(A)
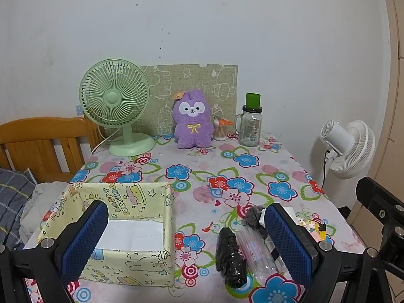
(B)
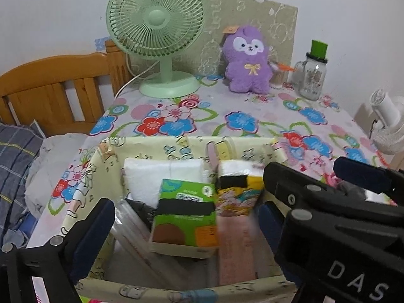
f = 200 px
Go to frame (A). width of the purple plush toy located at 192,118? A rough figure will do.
around 133 mm
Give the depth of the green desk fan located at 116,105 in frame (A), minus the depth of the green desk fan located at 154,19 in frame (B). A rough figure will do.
203 mm
